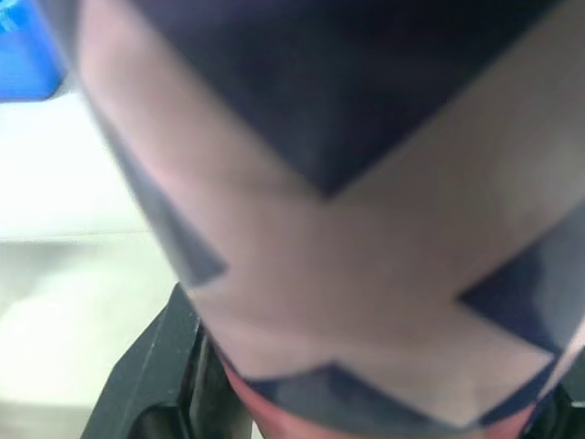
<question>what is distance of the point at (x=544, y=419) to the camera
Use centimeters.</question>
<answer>6.0</answer>
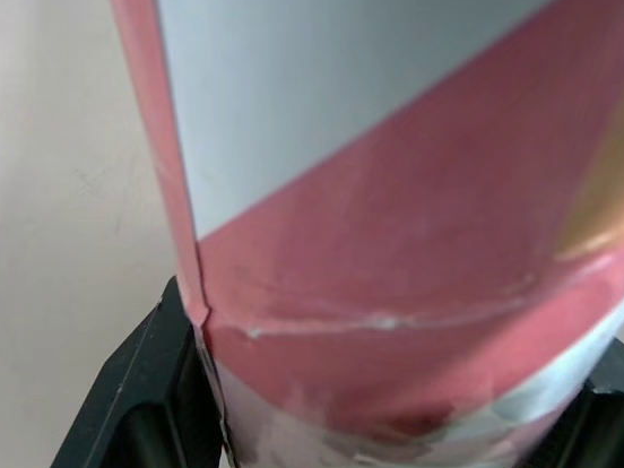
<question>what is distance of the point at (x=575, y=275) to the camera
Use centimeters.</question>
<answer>5.8</answer>
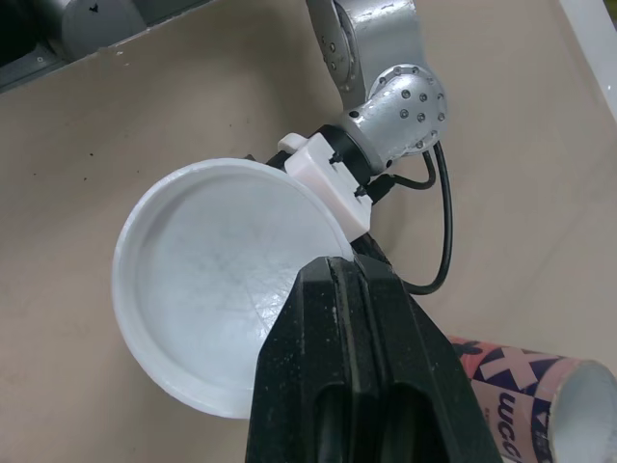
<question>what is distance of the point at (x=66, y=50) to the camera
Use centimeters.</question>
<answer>30.7</answer>
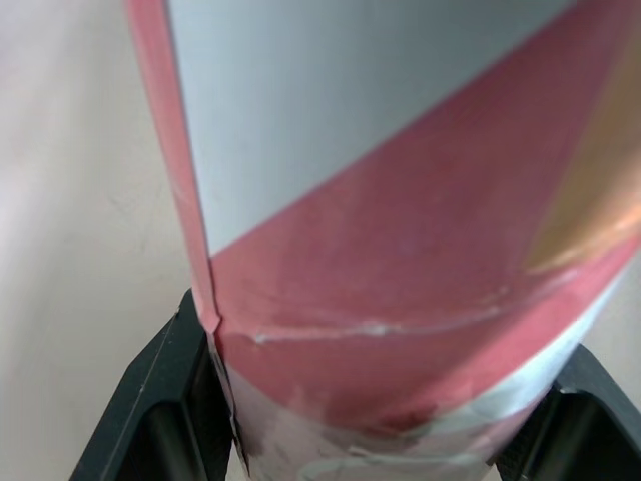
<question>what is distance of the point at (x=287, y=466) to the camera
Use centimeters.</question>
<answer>6.5</answer>
